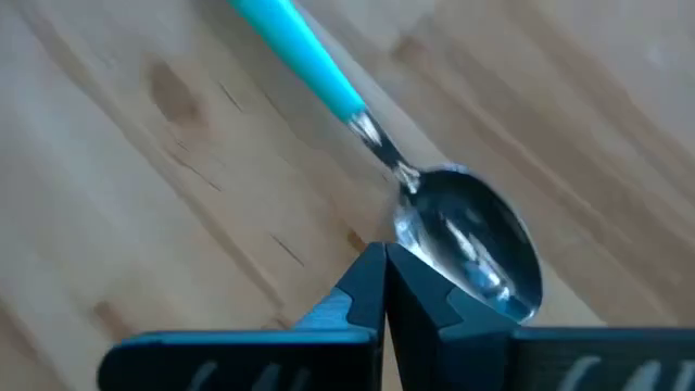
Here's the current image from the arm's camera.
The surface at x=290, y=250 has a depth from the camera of 14.5 centimetres.
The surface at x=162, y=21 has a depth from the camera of 14.9 centimetres.
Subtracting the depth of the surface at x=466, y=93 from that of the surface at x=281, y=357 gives -8.8 centimetres.
